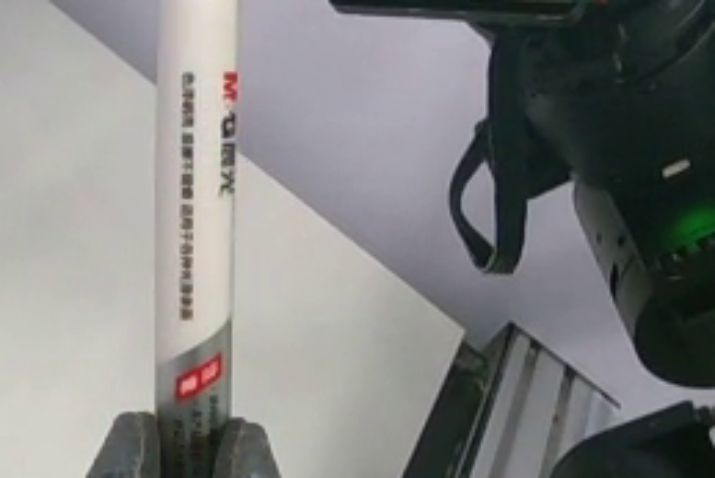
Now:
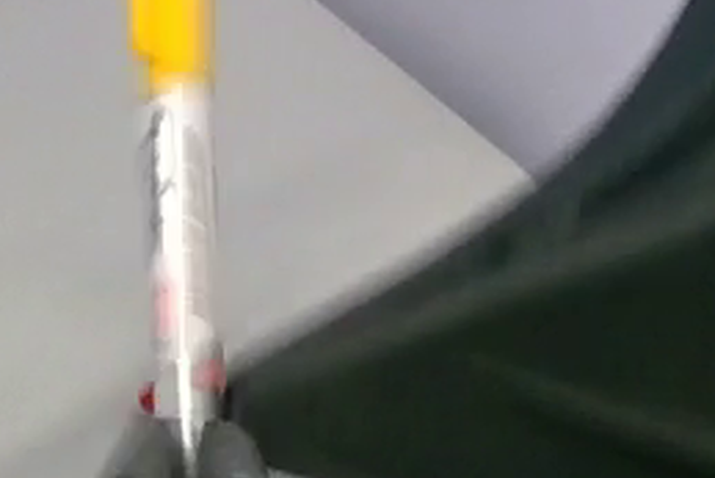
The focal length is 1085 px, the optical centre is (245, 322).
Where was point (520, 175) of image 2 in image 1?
[97, 41]
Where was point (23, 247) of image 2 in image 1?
out of view
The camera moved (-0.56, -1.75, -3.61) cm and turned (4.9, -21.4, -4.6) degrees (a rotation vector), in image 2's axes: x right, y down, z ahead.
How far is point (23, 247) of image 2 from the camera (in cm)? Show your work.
In image 1: out of view, so can't triangulate
Depth by eye ≈ 52.1 cm
